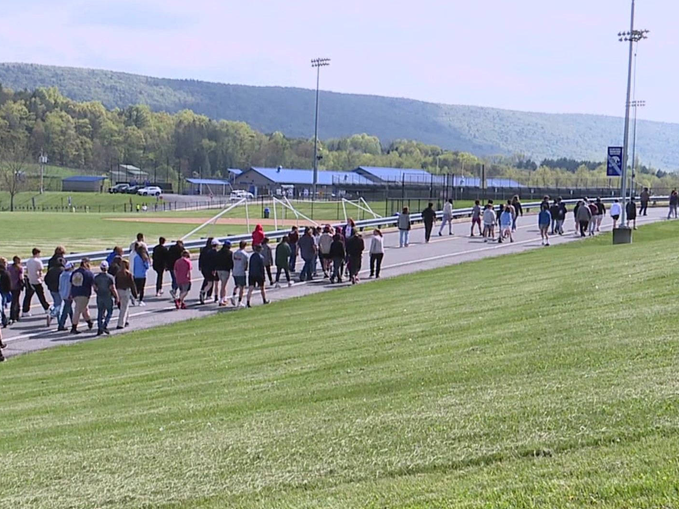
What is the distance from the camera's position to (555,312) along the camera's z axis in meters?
14.3

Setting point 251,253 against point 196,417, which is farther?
point 251,253

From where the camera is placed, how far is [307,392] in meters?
10.8

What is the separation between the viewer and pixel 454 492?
632 centimetres

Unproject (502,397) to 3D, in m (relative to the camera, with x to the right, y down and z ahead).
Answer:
(1.50, 1.32, 8.92)

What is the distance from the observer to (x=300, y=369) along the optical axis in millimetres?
12528

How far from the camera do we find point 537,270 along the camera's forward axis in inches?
918

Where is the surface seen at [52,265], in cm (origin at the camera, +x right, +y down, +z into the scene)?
(-598, 23, 2011)

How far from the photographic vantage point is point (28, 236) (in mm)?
47944

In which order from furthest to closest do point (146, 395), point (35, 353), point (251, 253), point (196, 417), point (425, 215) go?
point (425, 215)
point (251, 253)
point (35, 353)
point (146, 395)
point (196, 417)

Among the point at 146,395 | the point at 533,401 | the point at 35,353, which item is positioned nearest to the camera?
the point at 533,401

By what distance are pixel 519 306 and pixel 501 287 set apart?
4183 millimetres

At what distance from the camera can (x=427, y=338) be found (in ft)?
45.2

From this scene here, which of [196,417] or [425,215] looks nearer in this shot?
[196,417]

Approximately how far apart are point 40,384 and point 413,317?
6257 millimetres

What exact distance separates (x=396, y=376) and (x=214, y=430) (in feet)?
8.24

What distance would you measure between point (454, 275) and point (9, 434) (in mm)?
16412

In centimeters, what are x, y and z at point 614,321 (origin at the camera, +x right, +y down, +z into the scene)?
(351, 86, 1237)

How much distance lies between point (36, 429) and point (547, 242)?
88.2ft

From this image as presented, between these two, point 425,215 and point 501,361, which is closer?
point 501,361

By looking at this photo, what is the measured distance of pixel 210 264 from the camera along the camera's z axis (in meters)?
22.6

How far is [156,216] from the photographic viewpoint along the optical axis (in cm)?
7146

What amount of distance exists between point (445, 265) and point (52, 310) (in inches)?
518
